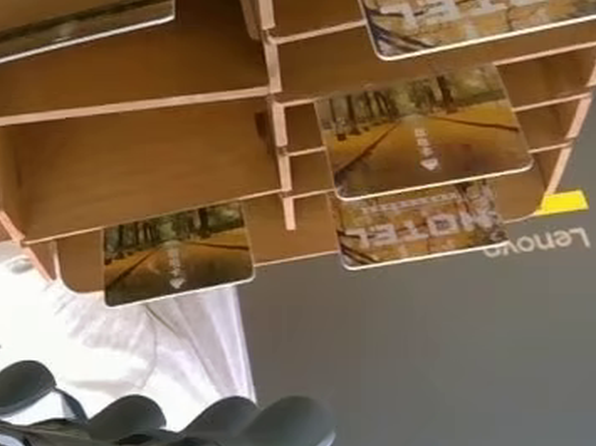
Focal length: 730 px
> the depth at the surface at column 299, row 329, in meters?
0.442
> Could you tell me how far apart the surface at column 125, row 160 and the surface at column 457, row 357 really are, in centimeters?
24.7
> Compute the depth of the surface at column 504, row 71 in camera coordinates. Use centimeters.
25.9
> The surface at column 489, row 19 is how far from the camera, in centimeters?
17.6
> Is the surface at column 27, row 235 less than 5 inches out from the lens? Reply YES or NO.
NO
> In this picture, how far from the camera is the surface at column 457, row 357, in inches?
17.3
